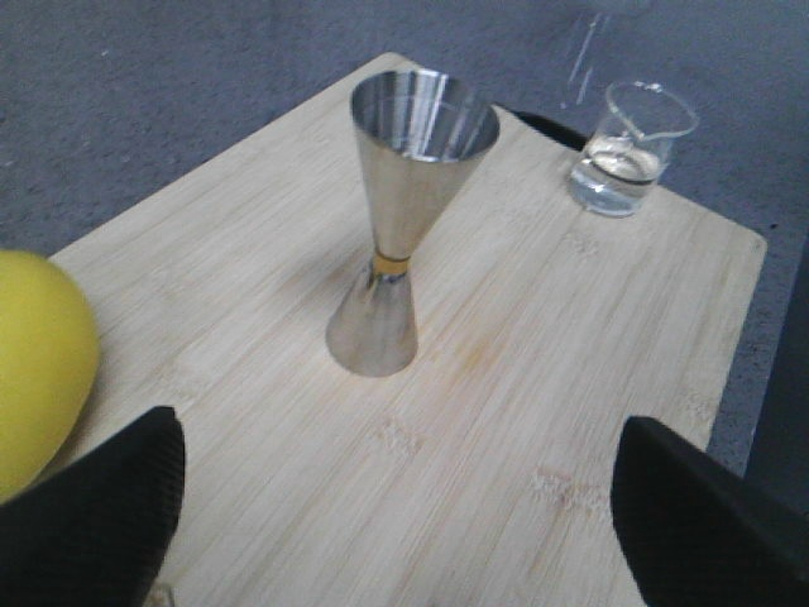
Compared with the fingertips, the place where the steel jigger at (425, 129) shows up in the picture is higher.
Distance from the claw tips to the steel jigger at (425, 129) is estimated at 0.125 m.
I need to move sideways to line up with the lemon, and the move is 0.105 m left.
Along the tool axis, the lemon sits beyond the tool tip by 0.075 m.
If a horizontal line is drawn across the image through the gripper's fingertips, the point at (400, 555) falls below it.
